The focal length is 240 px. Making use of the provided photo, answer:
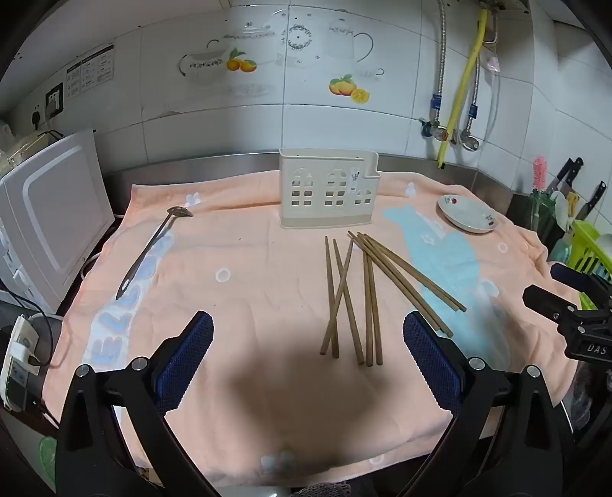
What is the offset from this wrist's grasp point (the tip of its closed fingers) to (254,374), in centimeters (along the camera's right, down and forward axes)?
(-5.7, 10.1, 9.1)

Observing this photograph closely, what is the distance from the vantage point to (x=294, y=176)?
15.26 inches

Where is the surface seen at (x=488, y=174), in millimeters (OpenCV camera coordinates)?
(594, -241, 583)

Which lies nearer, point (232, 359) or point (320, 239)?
point (232, 359)

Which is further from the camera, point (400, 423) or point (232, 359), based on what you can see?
point (232, 359)

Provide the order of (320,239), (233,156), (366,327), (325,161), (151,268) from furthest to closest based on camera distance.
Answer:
(233,156)
(320,239)
(325,161)
(151,268)
(366,327)

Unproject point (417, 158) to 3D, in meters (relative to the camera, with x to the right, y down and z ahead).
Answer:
(0.299, -0.245, 0.567)

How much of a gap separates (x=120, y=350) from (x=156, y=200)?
0.37 m

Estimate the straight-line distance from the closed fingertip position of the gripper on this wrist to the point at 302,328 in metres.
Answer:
0.16

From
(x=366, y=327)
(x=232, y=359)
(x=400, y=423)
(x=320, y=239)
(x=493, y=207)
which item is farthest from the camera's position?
(x=493, y=207)

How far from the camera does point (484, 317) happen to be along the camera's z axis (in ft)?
0.94

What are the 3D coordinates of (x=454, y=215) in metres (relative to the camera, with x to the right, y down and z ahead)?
(0.392, -0.084, 0.540)

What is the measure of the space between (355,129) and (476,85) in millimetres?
406

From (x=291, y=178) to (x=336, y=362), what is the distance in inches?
11.62

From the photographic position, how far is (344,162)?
0.39m

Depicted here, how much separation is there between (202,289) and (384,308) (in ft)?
0.84

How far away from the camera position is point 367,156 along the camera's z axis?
44.8 cm

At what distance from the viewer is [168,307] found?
0.28 meters

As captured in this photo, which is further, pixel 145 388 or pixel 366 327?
pixel 366 327

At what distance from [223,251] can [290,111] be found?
32.9 cm

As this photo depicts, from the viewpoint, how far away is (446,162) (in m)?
0.59

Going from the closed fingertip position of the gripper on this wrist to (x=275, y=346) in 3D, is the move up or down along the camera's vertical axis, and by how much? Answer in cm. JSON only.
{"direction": "down", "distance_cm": 7.9}

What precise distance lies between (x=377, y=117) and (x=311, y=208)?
0.30 metres

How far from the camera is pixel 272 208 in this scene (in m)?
0.50

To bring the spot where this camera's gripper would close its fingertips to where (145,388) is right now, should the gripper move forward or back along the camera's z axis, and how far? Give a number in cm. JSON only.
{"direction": "back", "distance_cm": 8.0}

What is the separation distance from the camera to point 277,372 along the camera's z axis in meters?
0.23

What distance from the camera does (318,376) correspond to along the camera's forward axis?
0.740ft
